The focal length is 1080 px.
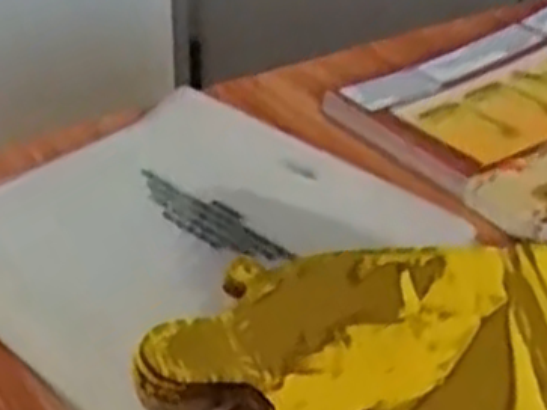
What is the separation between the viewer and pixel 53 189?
53.8cm

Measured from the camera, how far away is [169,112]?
58.9 centimetres

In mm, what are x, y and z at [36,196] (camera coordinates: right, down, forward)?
(-119, -4, 537)

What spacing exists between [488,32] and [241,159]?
0.215 meters

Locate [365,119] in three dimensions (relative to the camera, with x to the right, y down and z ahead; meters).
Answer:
(0.051, -0.048, 0.607)

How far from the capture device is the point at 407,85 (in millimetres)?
633

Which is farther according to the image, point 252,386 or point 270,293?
point 270,293

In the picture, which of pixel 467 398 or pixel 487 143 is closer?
pixel 467 398

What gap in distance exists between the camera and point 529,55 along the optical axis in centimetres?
66.9

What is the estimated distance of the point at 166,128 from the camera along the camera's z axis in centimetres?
57.9

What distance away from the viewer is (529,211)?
52.4cm

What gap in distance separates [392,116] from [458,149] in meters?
0.044

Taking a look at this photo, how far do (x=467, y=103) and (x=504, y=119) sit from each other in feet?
0.082

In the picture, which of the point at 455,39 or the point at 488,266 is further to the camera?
the point at 455,39

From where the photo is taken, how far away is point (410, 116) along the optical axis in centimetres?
59.8

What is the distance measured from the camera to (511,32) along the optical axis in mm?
688

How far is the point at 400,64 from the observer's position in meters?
0.667

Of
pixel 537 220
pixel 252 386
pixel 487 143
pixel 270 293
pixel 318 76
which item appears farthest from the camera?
pixel 318 76

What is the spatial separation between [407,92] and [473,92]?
3.8cm

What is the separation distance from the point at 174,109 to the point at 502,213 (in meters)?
0.186

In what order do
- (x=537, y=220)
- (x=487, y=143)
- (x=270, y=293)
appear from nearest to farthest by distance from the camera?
(x=270, y=293)
(x=537, y=220)
(x=487, y=143)

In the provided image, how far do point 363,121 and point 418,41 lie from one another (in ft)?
0.362

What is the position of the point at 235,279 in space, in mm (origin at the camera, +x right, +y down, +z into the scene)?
(-17, 32, 469)
